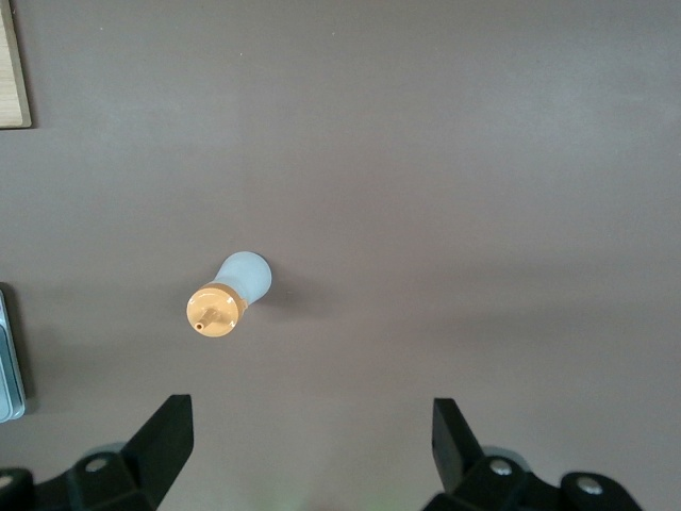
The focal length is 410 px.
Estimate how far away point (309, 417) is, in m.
0.614
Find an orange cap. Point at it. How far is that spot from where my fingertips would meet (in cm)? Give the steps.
Where the fingertips would meet: pixel (315, 407), depth ≈ 16.4 cm
Orange cap: pixel (216, 308), depth ≈ 41.1 cm
Forward = object depth - fingertip depth = 41.1 - 16.4 = 24.7 cm
Right of the fingertips ≈ -11.6 cm
Down from the fingertips ≈ -0.9 cm
Total distance = √(forward² + right² + down²) = √(24.7² + (-11.6)² + (-0.9)²) = 27.3 cm
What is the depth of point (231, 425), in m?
0.616
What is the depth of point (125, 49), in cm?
51.1
